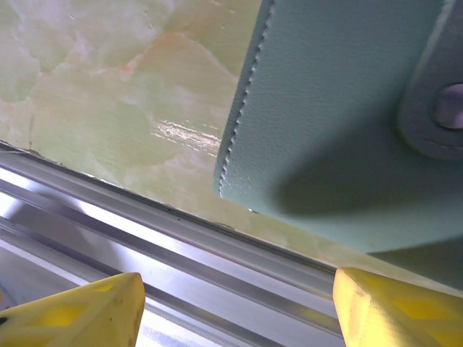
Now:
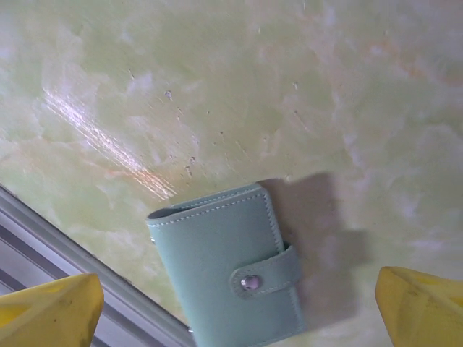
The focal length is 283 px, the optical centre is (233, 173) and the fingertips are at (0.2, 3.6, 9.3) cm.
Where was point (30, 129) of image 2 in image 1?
[28, 71]
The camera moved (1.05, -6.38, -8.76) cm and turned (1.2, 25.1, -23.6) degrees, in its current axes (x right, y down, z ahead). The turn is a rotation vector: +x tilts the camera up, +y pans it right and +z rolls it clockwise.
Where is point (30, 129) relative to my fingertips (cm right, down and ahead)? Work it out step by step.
Same point in image 1: (28, 71)
Lens distortion: small
With the camera's turn undone = (28, 71) rotated by (-1.2, -25.1, 23.6) degrees = (-148, -124)
Parallax in y = -124 - 129 = -253 px
Pixels from centre = -124 - 173 = -297 px
Depth = (focal length * move down - pixels from centre * move ahead) / parallax = (283 * (-6.38) - (-297) * (-8.76)) / (-253) = (-1805.54 - 2601.72) / (-253) = -4407.26 / (-253) = 17.4 cm
Right of the camera: about -12.7 cm
Down from the camera: about -2.8 cm
Offset = (right, down, depth) - fingertips = (-12.7, -2.8, 17.4) - (0.2, 3.6, 9.3) = (-12.9, -6.4, 8.1) cm
Between the fingers? no
